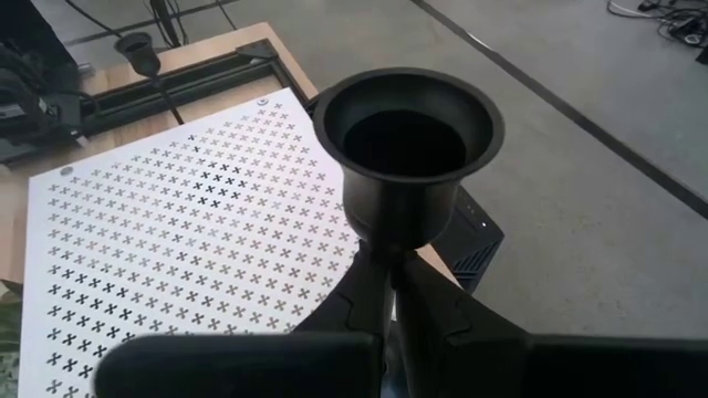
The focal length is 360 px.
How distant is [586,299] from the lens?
1118mm

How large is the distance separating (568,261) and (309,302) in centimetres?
123.1

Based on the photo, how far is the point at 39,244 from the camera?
0.25 meters

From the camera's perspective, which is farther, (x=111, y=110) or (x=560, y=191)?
(x=560, y=191)

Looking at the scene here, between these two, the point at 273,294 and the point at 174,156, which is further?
the point at 174,156

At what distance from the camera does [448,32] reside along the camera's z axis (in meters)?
2.02

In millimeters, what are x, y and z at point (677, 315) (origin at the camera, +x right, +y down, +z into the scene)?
(967, 341, 1072)

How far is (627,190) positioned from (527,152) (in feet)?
1.25

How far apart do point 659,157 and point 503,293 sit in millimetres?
919

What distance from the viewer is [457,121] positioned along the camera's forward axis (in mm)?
93

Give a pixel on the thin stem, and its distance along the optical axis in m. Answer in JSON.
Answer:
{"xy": [383, 254], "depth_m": 0.095}

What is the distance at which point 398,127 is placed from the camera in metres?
0.10

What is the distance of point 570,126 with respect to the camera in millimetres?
1551

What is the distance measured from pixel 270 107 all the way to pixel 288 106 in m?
0.02

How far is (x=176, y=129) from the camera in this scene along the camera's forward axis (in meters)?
0.32

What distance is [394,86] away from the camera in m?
0.10

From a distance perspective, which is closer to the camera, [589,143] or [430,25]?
[589,143]

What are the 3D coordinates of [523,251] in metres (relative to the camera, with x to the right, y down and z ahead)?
(0.576, 0.169, 1.226)
